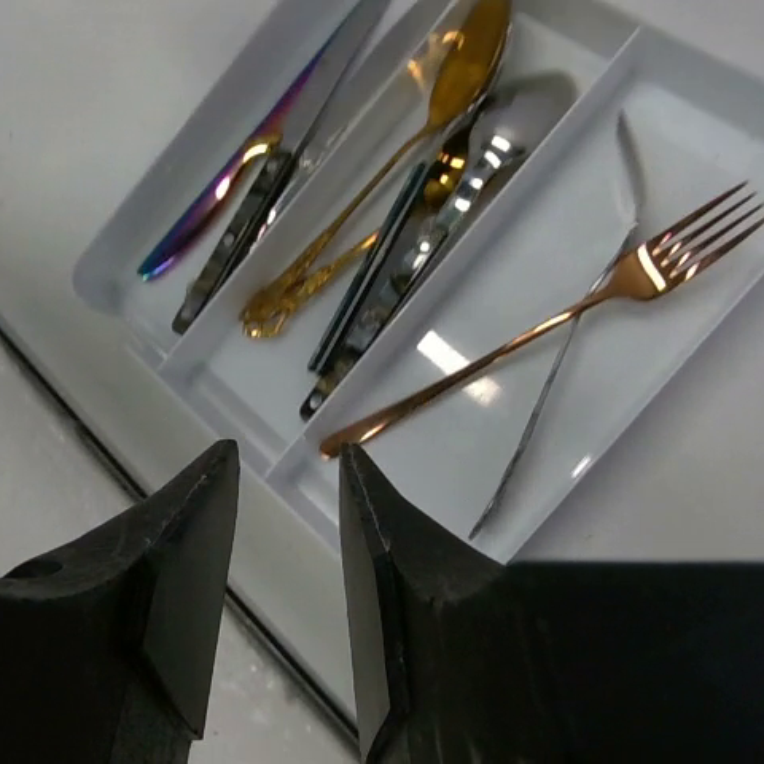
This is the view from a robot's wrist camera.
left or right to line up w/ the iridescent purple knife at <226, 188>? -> Easy: left.
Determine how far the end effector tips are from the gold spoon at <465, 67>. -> 23.4 centimeters away.
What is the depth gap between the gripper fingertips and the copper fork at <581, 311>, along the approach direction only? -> About 12.0 centimeters along the axis.
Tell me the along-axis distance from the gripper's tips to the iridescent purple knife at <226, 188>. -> Roughly 22.4 centimeters ahead of the tips.
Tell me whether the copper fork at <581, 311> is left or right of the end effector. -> Going by the photo, right.
